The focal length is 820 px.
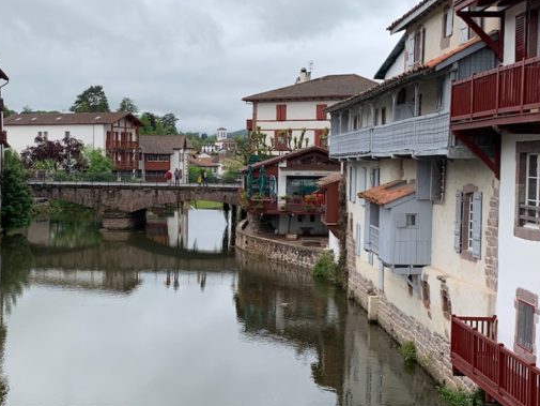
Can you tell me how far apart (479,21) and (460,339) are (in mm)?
8351

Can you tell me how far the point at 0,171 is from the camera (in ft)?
196

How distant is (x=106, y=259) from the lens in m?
48.4

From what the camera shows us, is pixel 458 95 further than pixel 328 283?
No

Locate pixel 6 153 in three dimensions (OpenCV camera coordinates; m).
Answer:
(-20.53, -3.87, 62.36)

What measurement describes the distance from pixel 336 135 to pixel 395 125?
11.2 metres

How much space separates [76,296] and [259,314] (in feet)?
28.5

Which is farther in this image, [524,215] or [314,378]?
[314,378]

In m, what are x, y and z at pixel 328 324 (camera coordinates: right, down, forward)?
(2.04, 4.28, 29.33)

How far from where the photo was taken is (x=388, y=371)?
2301 centimetres

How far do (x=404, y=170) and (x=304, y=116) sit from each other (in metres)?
40.0

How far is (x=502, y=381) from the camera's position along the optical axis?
45.7 ft

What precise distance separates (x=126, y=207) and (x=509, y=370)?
2185 inches

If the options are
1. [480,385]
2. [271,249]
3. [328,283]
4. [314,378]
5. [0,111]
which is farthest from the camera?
[0,111]

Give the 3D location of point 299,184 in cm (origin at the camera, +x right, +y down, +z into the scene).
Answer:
(180, -111, 5133)

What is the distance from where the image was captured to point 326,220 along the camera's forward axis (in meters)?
36.5

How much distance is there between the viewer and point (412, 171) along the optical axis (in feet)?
84.6

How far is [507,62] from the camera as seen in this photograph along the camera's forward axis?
16549mm

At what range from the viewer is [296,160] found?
50.7 m

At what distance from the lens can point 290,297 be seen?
3445 centimetres

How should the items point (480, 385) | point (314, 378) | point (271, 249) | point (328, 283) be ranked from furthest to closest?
1. point (271, 249)
2. point (328, 283)
3. point (314, 378)
4. point (480, 385)

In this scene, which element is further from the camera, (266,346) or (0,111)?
(0,111)

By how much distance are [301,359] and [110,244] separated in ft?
112
